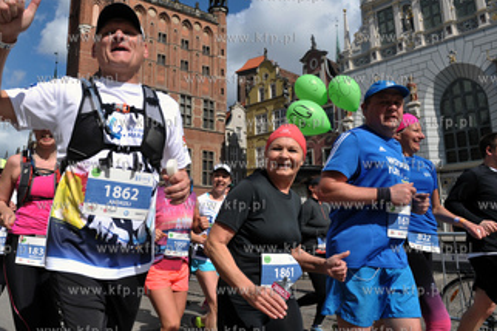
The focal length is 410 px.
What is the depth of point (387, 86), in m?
2.107
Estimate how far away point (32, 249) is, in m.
2.110
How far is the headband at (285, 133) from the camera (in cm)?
187.0
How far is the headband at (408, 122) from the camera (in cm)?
233.0
